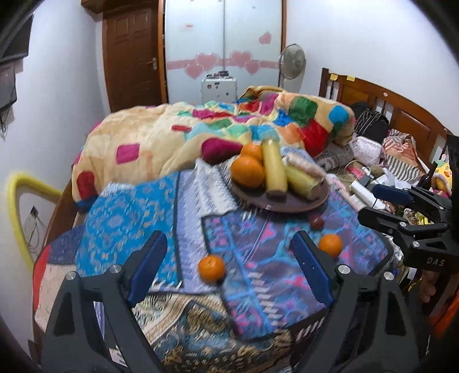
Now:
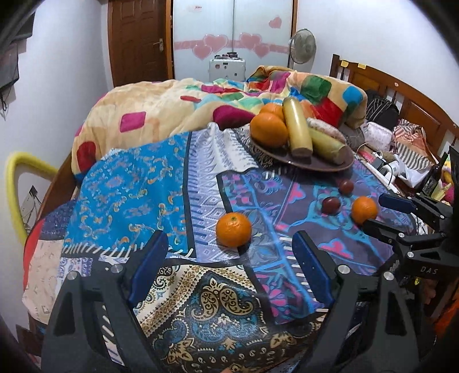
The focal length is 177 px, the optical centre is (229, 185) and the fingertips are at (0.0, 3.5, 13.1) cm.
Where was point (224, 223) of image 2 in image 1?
[203, 265]
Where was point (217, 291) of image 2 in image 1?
[198, 314]
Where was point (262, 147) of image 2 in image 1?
[241, 189]
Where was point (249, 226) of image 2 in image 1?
[223, 266]
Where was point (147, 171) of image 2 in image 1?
[142, 215]
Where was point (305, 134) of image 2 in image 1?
[280, 175]
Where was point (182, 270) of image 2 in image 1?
[173, 298]
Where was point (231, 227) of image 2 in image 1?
[208, 267]
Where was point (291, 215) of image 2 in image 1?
[260, 254]
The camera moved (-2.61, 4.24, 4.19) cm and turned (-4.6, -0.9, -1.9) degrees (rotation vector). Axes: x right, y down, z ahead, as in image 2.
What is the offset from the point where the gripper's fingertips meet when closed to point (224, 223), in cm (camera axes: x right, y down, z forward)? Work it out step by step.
In image 1: (203, 265)
Lens distortion: too large to triangulate
Depth: about 15.4 cm
Right of the camera = (x - centre x) * depth / focal length = (224 - 229) * 15.4 / 177 = -0.4 cm
Down from the camera = (y - centre y) * depth / focal length = (223 - 185) * 15.4 / 177 = 3.3 cm
From the fingertips = (right, down, depth) - fingertips = (-0.4, 3.3, 15.4) - (0.0, 3.5, 13.1) = (-0.4, -0.2, 2.3) cm
Would closing now pinch that exact spot? no
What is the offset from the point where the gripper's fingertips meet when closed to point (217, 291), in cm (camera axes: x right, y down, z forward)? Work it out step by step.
In image 1: (198, 314)
Lens distortion: too large to triangulate
Depth: about 11.9 cm
Right of the camera: about -1.0 cm
Down from the camera: about 8.3 cm
From the fingertips = (right, down, depth) - fingertips = (-1.0, 8.3, 11.9) - (0.0, 3.5, 13.1) = (-1.0, 4.8, -1.2) cm
Would closing now pinch that exact spot? no
